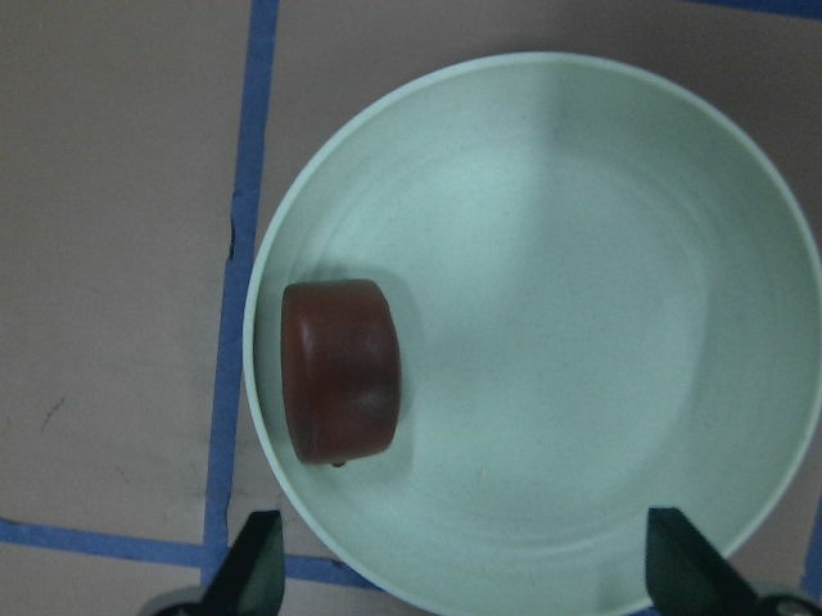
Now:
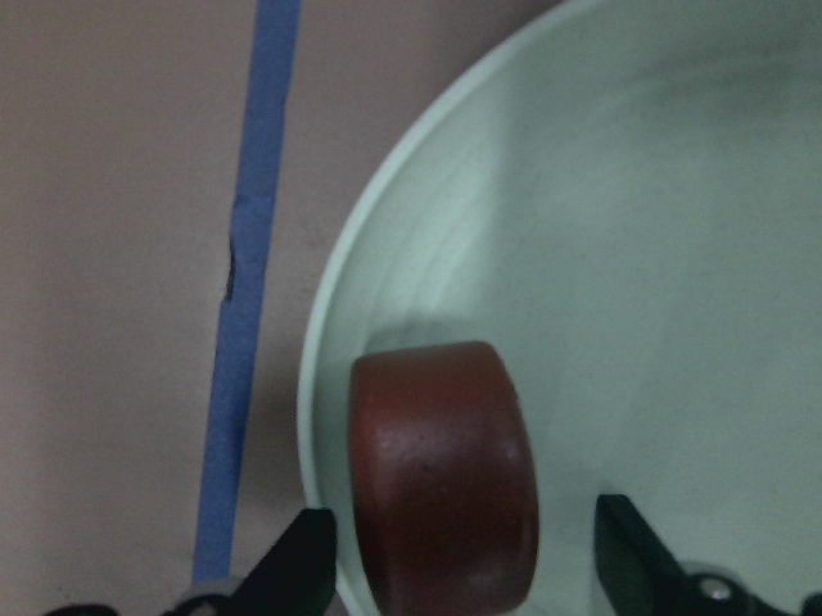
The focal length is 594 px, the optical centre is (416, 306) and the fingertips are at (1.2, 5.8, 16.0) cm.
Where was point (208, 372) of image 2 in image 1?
[218, 309]
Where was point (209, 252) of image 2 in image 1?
[218, 227]
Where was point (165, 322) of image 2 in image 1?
[189, 276]
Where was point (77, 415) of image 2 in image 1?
[131, 341]
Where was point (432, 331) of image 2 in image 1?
[335, 273]
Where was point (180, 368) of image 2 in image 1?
[200, 307]
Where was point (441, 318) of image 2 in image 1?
[341, 265]
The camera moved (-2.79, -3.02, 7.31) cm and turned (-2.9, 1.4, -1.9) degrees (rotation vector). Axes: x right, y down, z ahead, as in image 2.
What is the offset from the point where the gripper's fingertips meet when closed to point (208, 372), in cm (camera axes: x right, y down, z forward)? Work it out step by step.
Same point in image 1: (218, 309)
Lens distortion: small
Without the rotation = (218, 309) rotated by (2.9, -1.4, 1.9) degrees = (202, 272)
Shift in y = 272 - 372 = -100 px
Pixels from centre = 272 - 306 = -34 px
Depth = (focal length · move down - pixels from centre · move ahead) / shift = (594 · (-3.02) - (-34) · 7.31) / (-100) = (-1793.88 - (-248.54)) / (-100) = -1545.34 / (-100) = 15.5 cm
Right of the camera = (x - centre x) · depth / focal length = (208 - 416) · 15.5 / 594 = -5.4 cm
Down from the camera = (y - centre y) · depth / focal length = (372 - 306) · 15.5 / 594 = 1.7 cm
From the fingertips = (right, down, depth) - fingertips = (-5.4, 1.7, 15.5) - (1.2, 5.8, 16.0) = (-6.6, -4.1, -0.5) cm
If I closed now, would that point be between the fingertips? no
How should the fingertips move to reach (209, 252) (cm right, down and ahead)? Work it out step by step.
Same point in image 1: (218, 227)
Lens distortion: small
Without the rotation = (218, 227) rotated by (2.9, -1.4, 1.9) degrees = (203, 188)
Shift in y = 188 - 252 = -64 px
Pixels from centre = 188 - 306 = -118 px
Depth = (focal length · move down - pixels from centre · move ahead) / shift = (594 · (-3.02) - (-118) · 7.31) / (-64) = (-1793.88 - (-862.58)) / (-64) = -931.3 / (-64) = 14.6 cm
Right of the camera = (x - centre x) · depth / focal length = (209 - 416) · 14.6 / 594 = -5.1 cm
Down from the camera = (y - centre y) · depth / focal length = (252 - 306) · 14.6 / 594 = -1.3 cm
From the fingertips = (right, down, depth) - fingertips = (-5.1, -1.3, 14.6) - (1.2, 5.8, 16.0) = (-6.3, -7.1, -1.4) cm
If I closed now, would that point be between the fingertips? no
